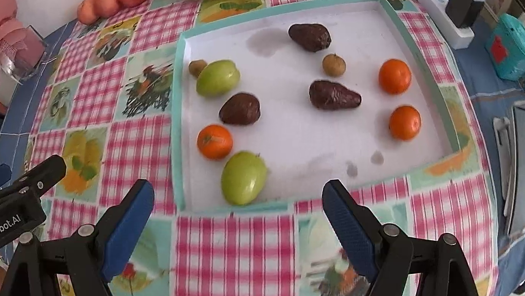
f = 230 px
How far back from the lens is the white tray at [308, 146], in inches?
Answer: 8.7 in or so.
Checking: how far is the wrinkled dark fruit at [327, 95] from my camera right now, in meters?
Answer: 0.211 m from the camera.
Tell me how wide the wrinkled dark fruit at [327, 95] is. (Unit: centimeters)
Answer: It's about 2.7 cm across.
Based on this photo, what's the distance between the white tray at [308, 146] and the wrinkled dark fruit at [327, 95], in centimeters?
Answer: The distance is about 5.3 cm.
